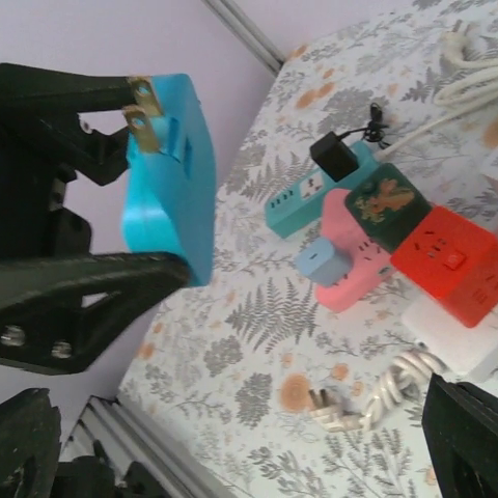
(1) If the photo were flipped vertically, which side would the black adapter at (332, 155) be on, left or right?
Solution: right
(2) Swinging the camera right or left: which one points it more away from the black adapter?
Solution: left
